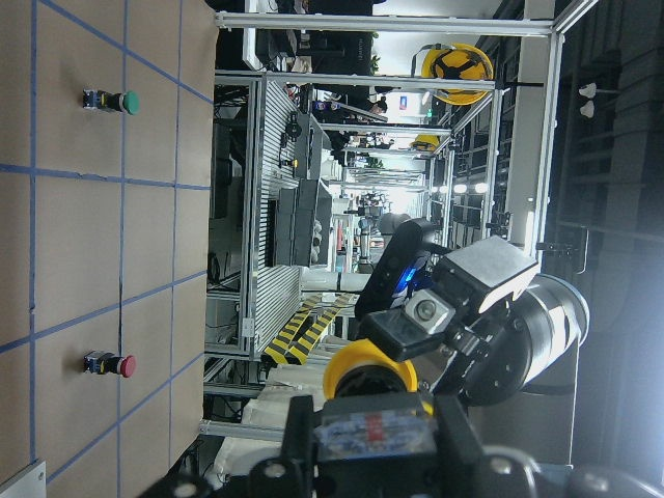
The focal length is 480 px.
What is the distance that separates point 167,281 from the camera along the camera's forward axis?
114.3cm

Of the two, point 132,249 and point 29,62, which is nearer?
point 29,62

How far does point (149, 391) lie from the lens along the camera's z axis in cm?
108.9

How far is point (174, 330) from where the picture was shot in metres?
1.205

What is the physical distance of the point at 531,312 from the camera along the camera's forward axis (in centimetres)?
28.7

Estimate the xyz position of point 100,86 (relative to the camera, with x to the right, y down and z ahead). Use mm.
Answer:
(-400, -280, 819)

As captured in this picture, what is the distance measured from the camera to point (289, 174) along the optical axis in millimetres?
2460

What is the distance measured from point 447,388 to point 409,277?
0.343 feet

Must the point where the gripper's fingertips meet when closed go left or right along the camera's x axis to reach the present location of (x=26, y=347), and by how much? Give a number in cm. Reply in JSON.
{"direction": "left", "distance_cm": 45.3}

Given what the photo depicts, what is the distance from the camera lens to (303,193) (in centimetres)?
228.5

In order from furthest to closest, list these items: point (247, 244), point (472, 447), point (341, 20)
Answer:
1. point (247, 244)
2. point (341, 20)
3. point (472, 447)

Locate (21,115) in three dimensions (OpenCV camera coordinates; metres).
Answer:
(-0.423, -0.183, 0.646)

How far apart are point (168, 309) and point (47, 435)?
1.460ft

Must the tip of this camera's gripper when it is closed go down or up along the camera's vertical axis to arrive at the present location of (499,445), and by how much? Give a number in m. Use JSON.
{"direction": "down", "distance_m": 0.103}

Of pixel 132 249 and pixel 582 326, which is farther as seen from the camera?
pixel 132 249

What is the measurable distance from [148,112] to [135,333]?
18.10 inches

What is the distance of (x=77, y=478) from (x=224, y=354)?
120.3 cm

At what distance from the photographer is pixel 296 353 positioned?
2.202 metres

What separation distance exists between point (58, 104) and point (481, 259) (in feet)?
2.382

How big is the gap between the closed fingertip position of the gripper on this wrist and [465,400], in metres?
0.152

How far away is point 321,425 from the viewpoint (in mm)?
141

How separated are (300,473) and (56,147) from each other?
0.763m

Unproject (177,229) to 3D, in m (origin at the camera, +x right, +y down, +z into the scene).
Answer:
(-0.384, -0.052, 1.178)

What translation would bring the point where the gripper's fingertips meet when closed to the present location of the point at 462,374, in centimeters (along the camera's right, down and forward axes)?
(5.5, 0.8, 9.5)

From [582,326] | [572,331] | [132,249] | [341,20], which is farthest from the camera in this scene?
[341,20]

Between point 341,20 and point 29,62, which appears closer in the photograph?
point 29,62

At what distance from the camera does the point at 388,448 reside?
127mm
